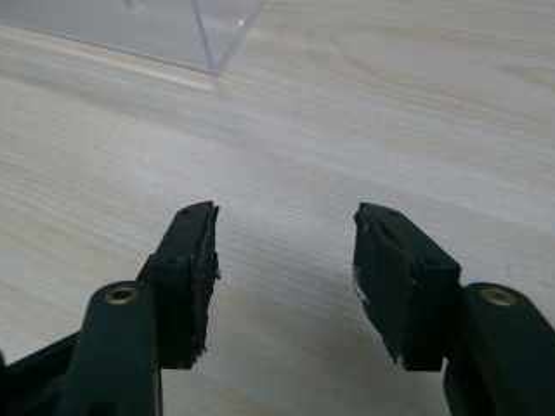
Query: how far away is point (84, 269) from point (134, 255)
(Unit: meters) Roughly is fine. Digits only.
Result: 0.02
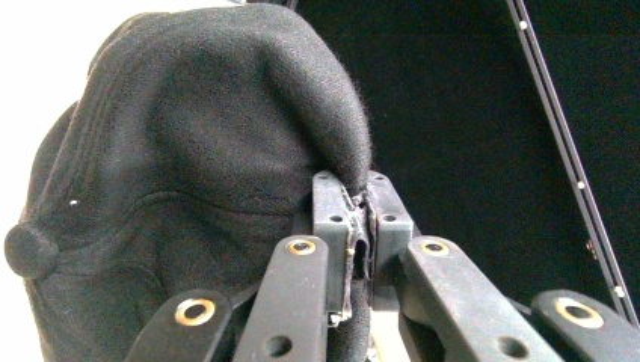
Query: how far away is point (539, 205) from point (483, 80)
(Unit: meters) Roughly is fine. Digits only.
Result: 0.42
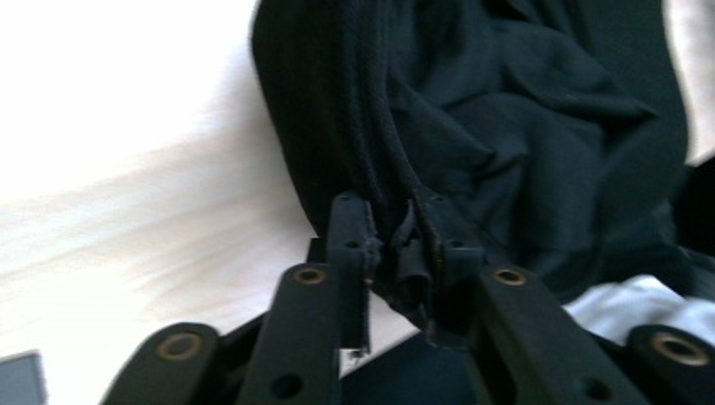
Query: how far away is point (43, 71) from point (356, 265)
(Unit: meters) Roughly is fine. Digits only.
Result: 0.16
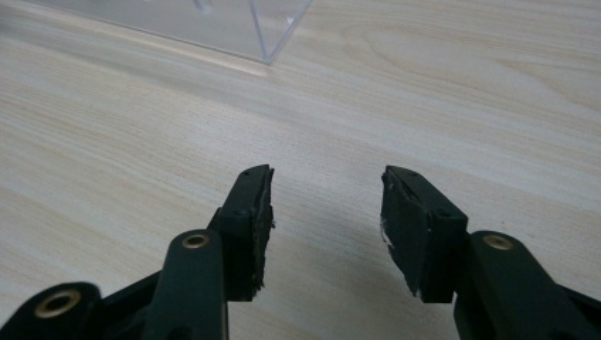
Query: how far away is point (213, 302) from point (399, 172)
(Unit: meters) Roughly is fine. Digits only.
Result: 0.06
